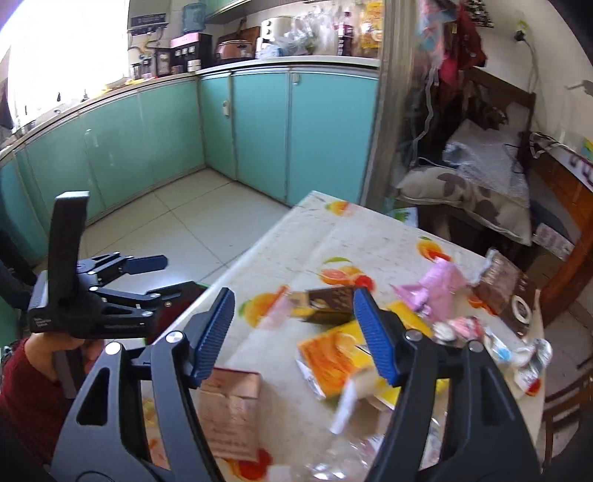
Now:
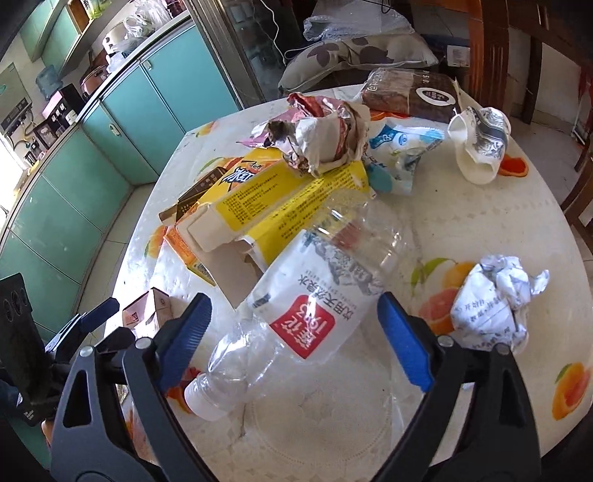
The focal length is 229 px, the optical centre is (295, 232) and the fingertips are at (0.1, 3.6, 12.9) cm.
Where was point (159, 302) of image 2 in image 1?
[258, 390]
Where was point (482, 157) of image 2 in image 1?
[519, 380]
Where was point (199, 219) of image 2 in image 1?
[365, 377]
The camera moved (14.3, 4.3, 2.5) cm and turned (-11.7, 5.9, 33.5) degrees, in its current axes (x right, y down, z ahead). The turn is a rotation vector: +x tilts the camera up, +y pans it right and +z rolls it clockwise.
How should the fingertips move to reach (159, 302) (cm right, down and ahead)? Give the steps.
Same point in image 1: (258, 390)
Lens distortion: too large to triangulate
Estimated depth ~ 16.8 cm
Right of the camera ~ -11.9 cm
Down from the camera ~ 6.1 cm
From the fingertips = (right, down, depth) - fingertips = (-11.9, 6.1, 16.8) - (0.1, 3.6, 12.9) = (-12.0, 2.5, 3.9) cm
Between the fingers? no
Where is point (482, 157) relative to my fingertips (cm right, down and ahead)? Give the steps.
Same point in image 1: (519, 380)
Lens distortion: too large to triangulate
Estimated depth ~ 15.3 cm
Right of the camera ~ 17.7 cm
Down from the camera ~ -7.1 cm
From the fingertips = (right, down, depth) - fingertips = (17.7, -7.1, 15.3) - (0.1, 3.6, 12.9) = (17.6, -10.7, 2.4) cm
Between the fingers? no
